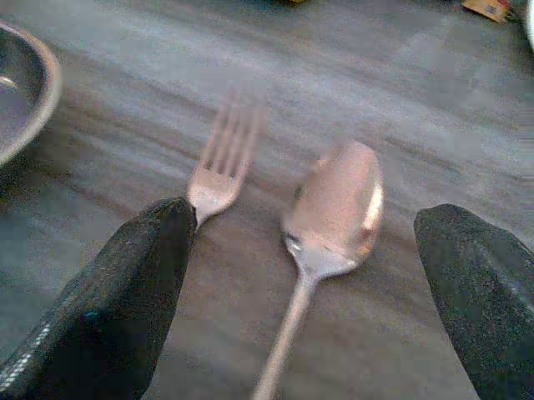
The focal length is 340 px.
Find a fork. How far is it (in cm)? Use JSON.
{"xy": [218, 178], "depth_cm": 16.2}
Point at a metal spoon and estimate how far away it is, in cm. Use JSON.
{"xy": [330, 228], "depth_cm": 13.9}
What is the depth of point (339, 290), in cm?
13.6
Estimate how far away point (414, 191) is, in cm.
18.3
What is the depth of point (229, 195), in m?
0.156
